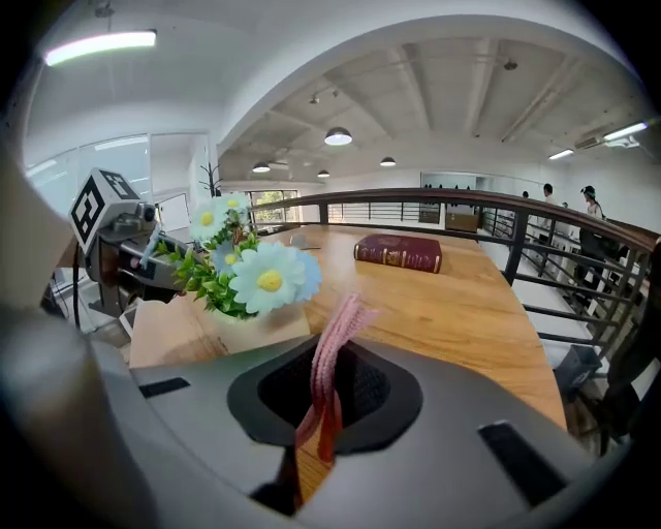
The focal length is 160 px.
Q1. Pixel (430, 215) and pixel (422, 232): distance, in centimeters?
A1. 523.8cm

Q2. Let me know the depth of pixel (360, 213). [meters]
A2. 6.147m

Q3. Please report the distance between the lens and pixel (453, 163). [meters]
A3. 3.856m

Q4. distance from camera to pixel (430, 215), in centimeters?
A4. 482.7cm

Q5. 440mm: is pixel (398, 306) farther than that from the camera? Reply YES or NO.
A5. NO

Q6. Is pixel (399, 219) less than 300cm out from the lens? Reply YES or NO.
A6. NO

